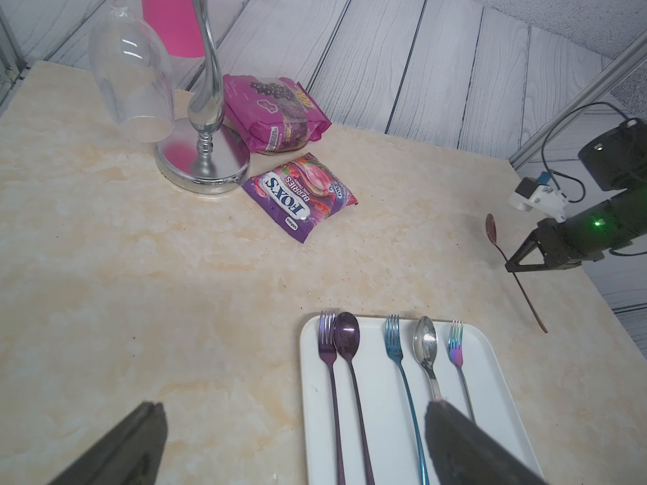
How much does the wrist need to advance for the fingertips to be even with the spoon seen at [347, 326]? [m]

0.202m

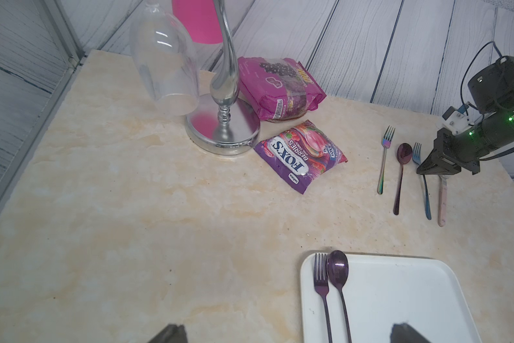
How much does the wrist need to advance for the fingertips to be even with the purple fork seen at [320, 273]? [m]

0.188m

